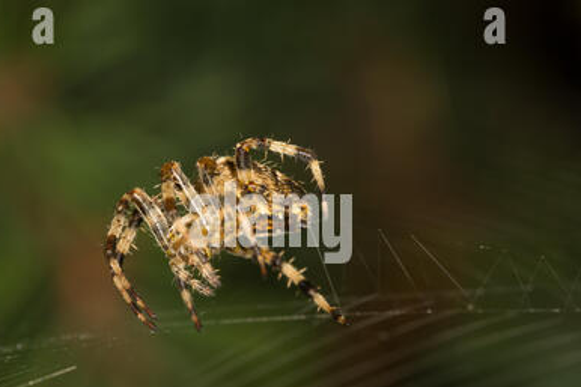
### Judging from the image, how far is the surface at (262, 357) from the spider @ (182, 216)? I need it in centimetres.
1.8 centimetres

### I want to know how far the spider @ (182, 216) is from the camera. I need it in centimetres.
8.9 centimetres

### In three-dimensional space, how far apart are the surface at (313, 217) and the surface at (527, 264)? I need it in centimetres.
2.2 centimetres

### Could you estimate how far the surface at (262, 357) is from the camera? I need it in centimetres.
9.9 centimetres

### Could you estimate how far the surface at (527, 264) is from the camera? I need it in centimetres.
9.3 centimetres

### If I'm looking through this camera, how far away is the surface at (182, 265)? I need it in centimetres.
8.7 centimetres

